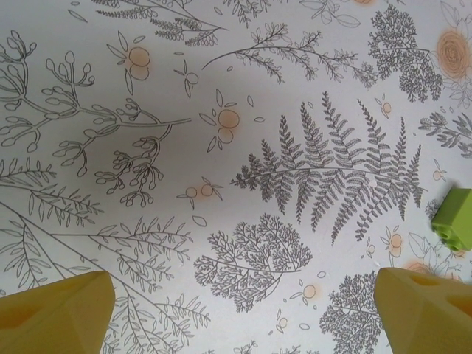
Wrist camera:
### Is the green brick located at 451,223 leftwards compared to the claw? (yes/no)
No.

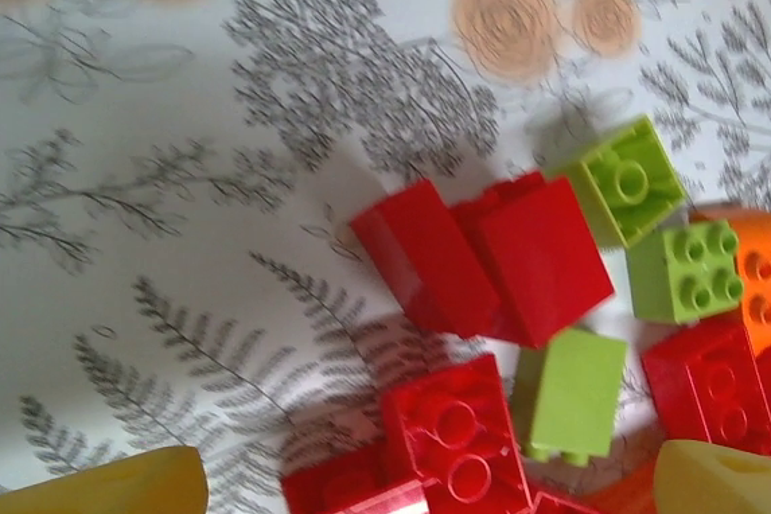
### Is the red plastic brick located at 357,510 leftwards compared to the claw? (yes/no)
Yes.

